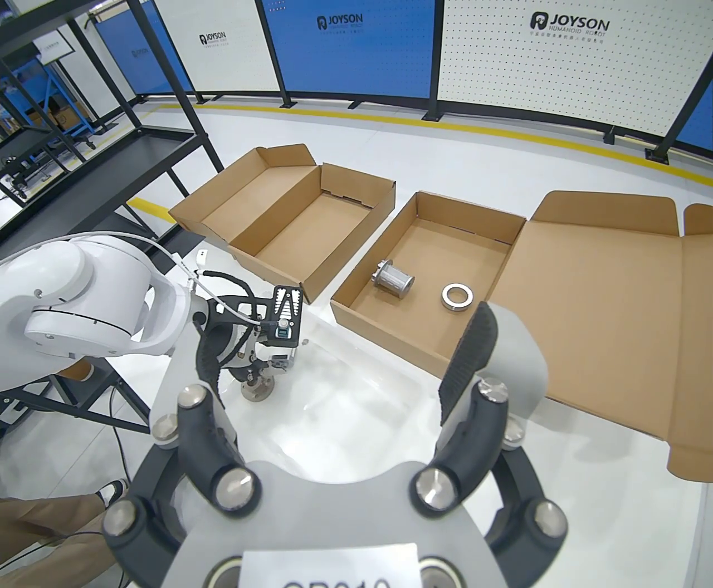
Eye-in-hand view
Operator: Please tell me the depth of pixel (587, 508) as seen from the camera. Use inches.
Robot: ~11.1 in
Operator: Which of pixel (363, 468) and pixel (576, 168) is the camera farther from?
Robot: pixel (576, 168)
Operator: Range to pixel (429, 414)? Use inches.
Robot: ~14.6 in
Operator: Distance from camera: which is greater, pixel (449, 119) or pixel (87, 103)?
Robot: pixel (87, 103)
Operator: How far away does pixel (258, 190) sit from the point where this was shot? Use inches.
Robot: ~27.0 in
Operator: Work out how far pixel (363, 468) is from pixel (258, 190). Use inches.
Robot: ~25.2 in
